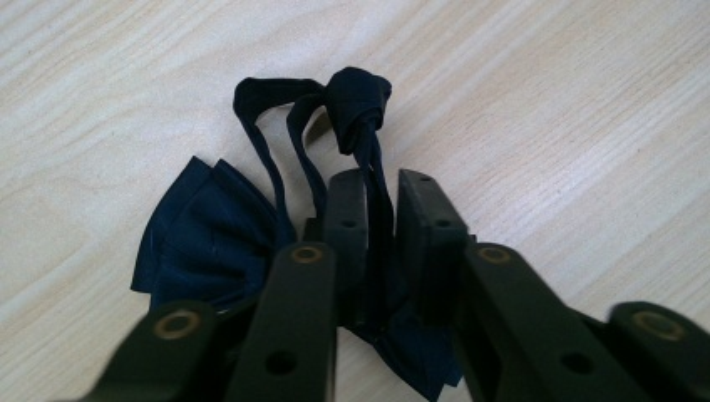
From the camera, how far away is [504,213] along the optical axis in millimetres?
132

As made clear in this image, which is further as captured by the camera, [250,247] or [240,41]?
[240,41]

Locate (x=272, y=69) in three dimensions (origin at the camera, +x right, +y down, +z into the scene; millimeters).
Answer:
(-30, -47, 129)

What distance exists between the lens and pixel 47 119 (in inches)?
4.97

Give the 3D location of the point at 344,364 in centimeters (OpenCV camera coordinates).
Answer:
(-0.4, 5.8, 12.9)

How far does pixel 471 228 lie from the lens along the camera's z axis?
13.1cm

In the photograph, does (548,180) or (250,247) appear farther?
(548,180)

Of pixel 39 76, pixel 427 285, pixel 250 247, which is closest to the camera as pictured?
pixel 427 285

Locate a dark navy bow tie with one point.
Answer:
(208, 243)

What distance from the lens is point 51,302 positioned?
0.126 metres

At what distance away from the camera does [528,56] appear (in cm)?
13.2

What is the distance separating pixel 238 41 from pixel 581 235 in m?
0.143

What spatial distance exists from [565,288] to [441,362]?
0.060 metres

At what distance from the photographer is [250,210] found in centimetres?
10.8

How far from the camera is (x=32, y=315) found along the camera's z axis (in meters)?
0.125

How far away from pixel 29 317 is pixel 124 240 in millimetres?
42

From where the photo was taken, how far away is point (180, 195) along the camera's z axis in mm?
122

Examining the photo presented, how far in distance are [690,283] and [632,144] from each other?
5.6 cm
